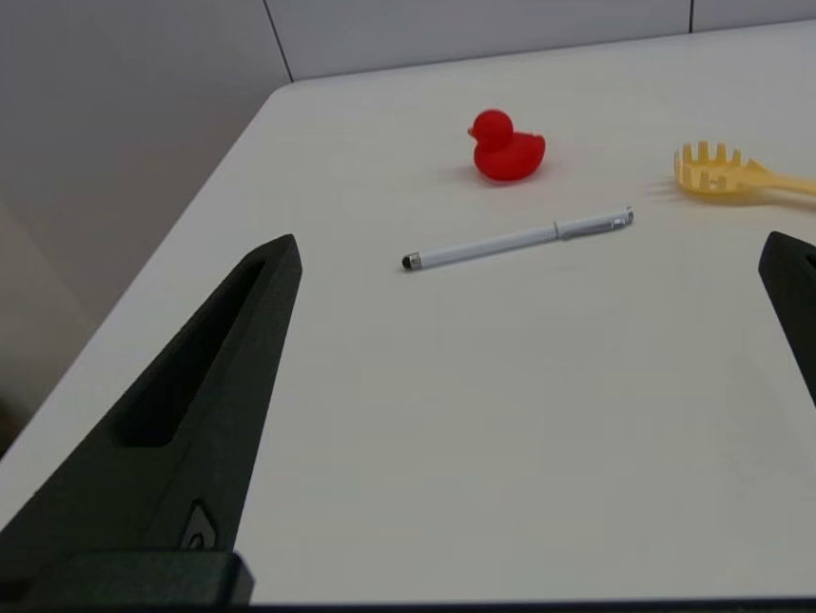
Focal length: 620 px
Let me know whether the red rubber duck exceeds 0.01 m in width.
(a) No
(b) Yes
b
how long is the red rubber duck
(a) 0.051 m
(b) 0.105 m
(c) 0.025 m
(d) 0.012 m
a
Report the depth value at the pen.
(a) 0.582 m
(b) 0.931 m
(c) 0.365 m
c
